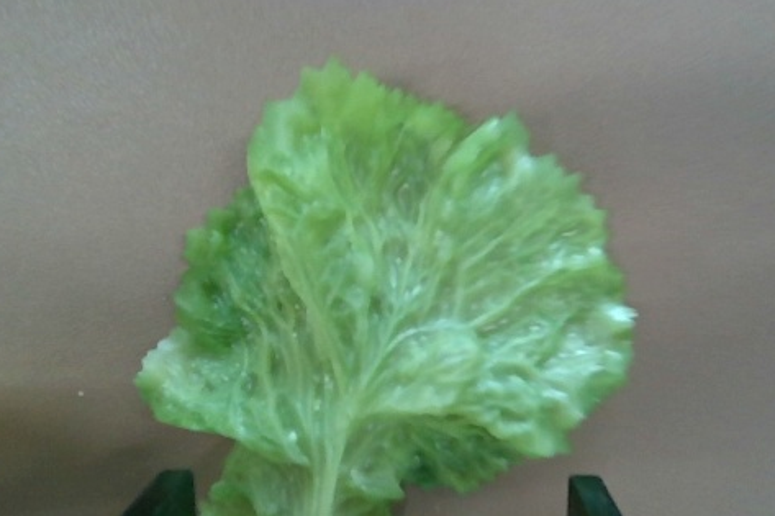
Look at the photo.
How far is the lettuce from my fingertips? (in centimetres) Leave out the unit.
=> 4.7
